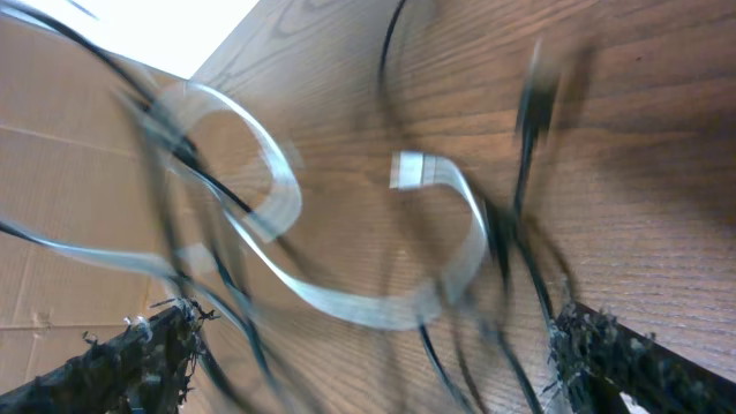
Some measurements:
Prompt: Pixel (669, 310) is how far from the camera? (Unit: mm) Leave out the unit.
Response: 148

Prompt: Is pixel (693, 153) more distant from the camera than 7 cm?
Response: Yes

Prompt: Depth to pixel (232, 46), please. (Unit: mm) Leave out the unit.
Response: 683

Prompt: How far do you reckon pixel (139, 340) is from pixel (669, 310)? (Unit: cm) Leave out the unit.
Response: 18.2

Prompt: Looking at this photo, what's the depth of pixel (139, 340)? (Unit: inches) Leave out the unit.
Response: 3.1

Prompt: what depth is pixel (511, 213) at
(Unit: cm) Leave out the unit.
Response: 20.7

